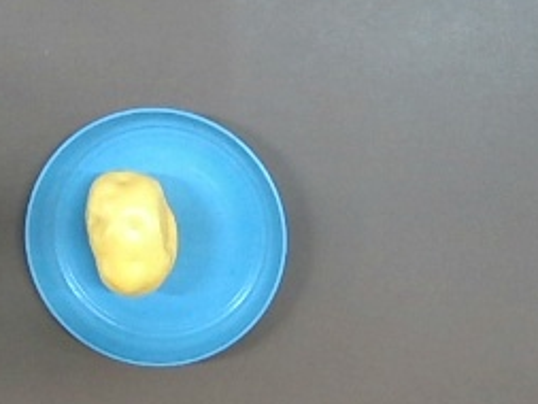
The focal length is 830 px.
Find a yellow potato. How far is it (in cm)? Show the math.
Location: (130, 224)
Opposite edges: (123, 172), (141, 294)
Size in pixels = sqrt((141 - 123)**2 + (294 - 172)**2) = 123 px
Physical size ~ 8.9 cm
Distance = focal length * physical size / size in pixels = 830 * 8.9 / 123 = 60.1 cm
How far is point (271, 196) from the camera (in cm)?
62.4
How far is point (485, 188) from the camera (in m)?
0.633
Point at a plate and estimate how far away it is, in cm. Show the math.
Location: (215, 294)
Opposite edges: (26, 237), (286, 237)
Size in pixels = 286 - 26 = 260 px
Physical size ~ 20.0 cm
Distance = focal length * physical size / size in pixels = 830 * 20.0 / 260 = 63.8 cm
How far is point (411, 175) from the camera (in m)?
0.633
